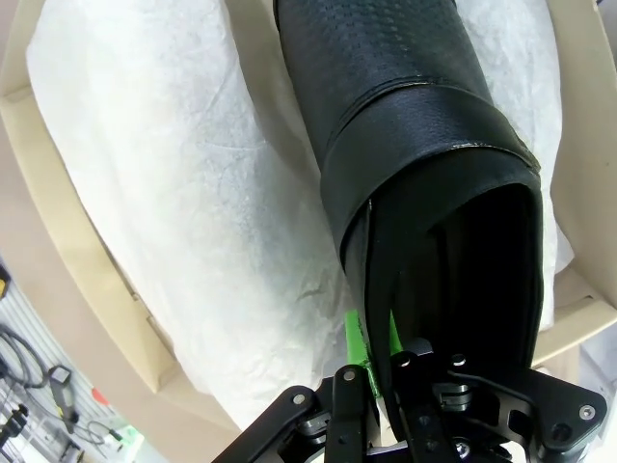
In this image, the depth of the shoe at (405, 126) is roughly 0.090 metres.
In this image, the depth of the spot at pixel (496, 132) is roughly 0.085 metres.
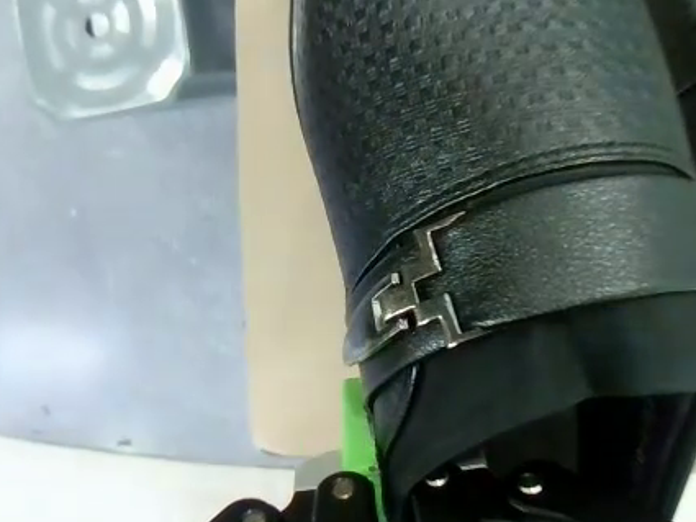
In this image, the depth of the floor at (10, 241) is roughly 1.298 metres.
In this image, the depth of the spot at pixel (36, 491) is roughly 1.614 metres.
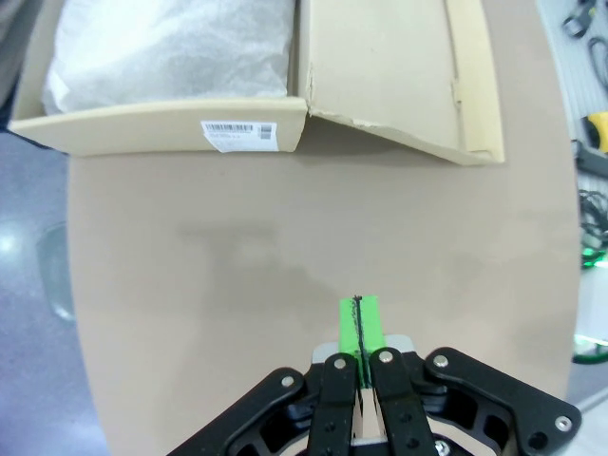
In this image, the depth of the box at (162, 127) is roughly 0.216 metres.
In this image, the depth of the spot at pixel (506, 144) is roughly 0.341 metres.
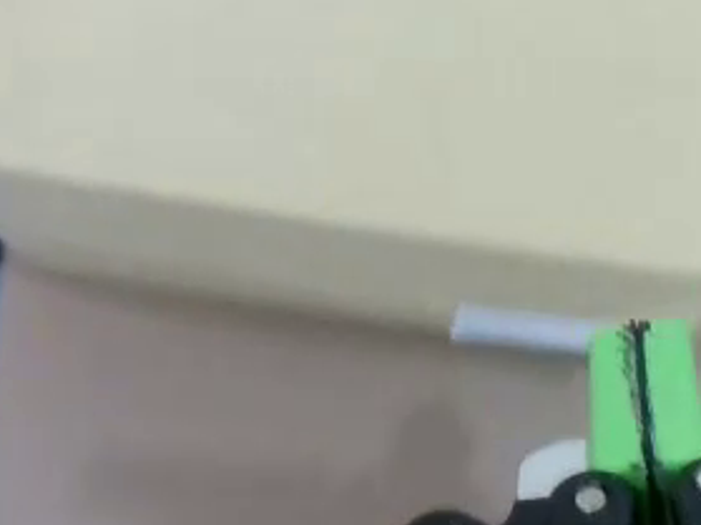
In this image, the depth of the spot at pixel (11, 172) is roughly 0.209 metres.
In this image, the depth of the spot at pixel (275, 317) is roughly 0.322 metres.
